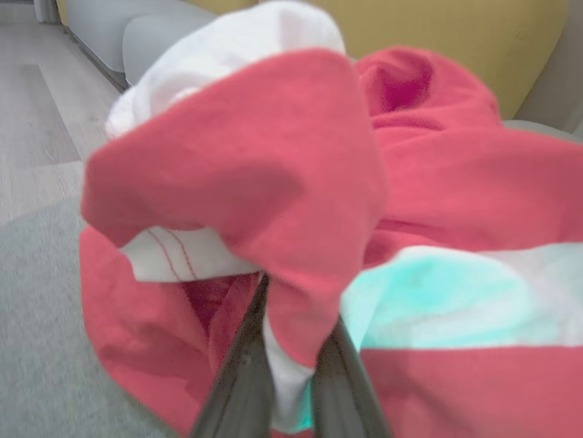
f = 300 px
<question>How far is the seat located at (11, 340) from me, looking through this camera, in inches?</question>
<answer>~5.9 inches</answer>
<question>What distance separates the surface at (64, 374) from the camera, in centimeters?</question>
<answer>~13.5 centimeters</answer>
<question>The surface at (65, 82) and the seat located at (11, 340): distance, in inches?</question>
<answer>~68.1 inches</answer>
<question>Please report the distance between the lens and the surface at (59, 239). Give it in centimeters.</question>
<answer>~20.1 centimeters</answer>
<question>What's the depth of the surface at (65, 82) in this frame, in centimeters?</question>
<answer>~141.0 centimeters</answer>
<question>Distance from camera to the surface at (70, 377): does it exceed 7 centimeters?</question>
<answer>Yes</answer>
